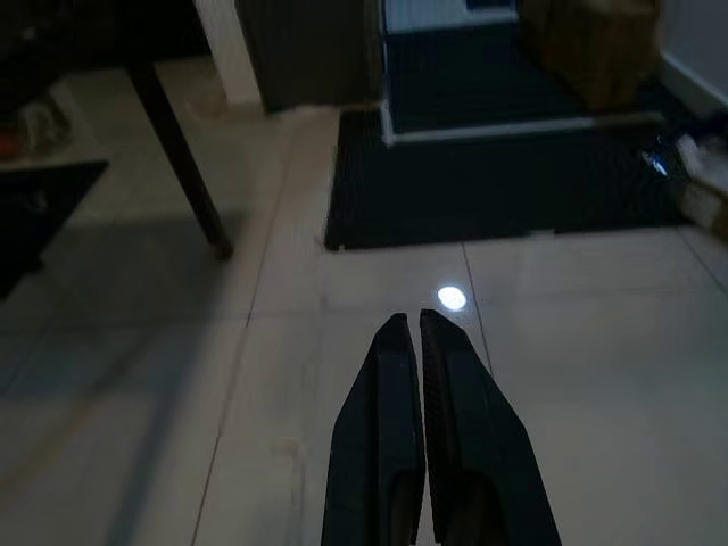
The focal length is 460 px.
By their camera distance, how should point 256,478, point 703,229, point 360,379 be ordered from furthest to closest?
point 703,229, point 256,478, point 360,379

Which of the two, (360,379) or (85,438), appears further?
(85,438)

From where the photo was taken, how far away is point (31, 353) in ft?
3.694

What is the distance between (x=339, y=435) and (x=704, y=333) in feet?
3.701

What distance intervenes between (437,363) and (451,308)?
39.91 inches

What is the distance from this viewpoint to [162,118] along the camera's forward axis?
1.012 m

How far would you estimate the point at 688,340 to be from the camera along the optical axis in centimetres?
93.8

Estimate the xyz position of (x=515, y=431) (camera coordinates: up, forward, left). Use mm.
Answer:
(-26, 74, -25)

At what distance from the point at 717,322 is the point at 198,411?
109.8 centimetres

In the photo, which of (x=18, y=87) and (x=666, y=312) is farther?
(x=666, y=312)

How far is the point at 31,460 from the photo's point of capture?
0.925 meters

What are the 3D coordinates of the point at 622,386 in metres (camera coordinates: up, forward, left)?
(-0.230, 0.892, -0.506)

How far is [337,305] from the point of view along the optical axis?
3.699 ft

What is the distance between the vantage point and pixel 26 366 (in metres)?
1.097

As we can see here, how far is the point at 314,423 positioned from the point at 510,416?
2.926 ft

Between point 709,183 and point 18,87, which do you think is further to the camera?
point 709,183

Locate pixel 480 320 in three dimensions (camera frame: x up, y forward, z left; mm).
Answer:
(-119, 1045, -267)

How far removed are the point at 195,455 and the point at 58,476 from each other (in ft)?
0.883

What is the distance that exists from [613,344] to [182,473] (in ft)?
2.946

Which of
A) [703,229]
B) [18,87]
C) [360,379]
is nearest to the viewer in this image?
[360,379]

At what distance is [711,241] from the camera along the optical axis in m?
1.125

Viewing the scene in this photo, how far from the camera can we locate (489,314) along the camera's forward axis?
1.055m

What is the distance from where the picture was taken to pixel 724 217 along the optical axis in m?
1.103
